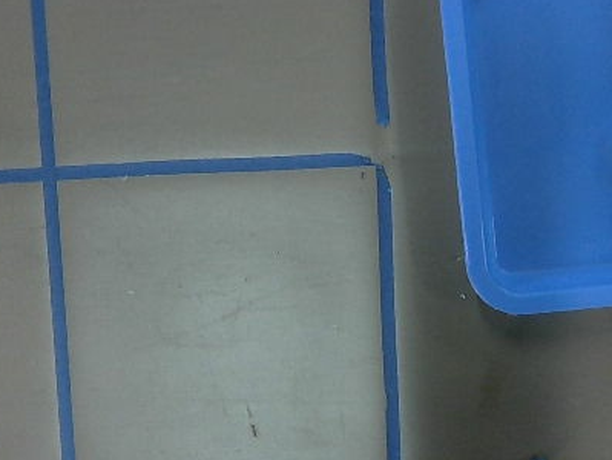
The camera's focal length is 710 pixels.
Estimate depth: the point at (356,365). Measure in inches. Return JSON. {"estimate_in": 20.5}
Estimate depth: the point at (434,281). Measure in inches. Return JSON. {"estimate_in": 20.0}
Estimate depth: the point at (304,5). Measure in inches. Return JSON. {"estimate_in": 19.9}
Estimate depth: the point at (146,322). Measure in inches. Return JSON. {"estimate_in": 21.1}
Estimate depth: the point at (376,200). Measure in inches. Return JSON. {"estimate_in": 20.1}
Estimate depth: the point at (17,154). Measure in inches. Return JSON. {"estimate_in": 21.2}
